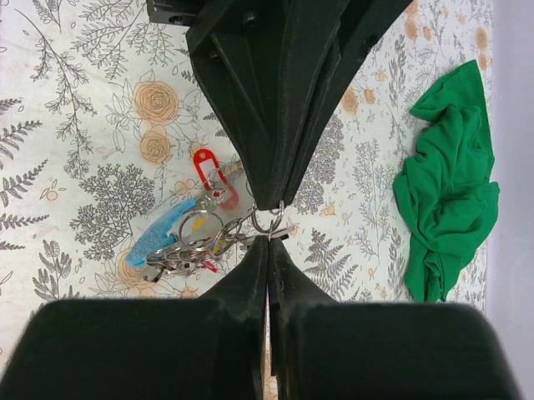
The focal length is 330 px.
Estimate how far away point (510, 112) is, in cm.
58.7
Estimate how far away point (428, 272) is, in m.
0.462
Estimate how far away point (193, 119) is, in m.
0.308
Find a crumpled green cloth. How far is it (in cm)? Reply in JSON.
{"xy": [446, 184], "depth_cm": 45.5}
